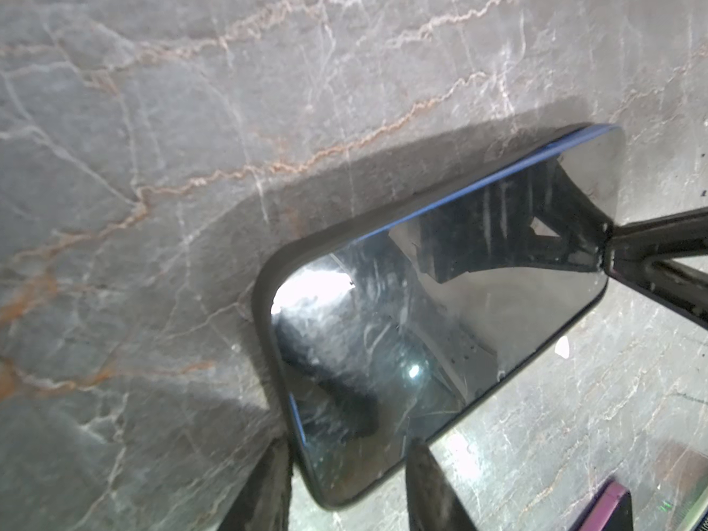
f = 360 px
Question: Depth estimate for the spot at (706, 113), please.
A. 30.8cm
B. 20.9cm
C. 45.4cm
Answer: B. 20.9cm

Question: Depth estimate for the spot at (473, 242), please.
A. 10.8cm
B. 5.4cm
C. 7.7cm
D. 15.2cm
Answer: A. 10.8cm

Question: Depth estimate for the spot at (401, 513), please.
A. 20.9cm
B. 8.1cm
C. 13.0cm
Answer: C. 13.0cm

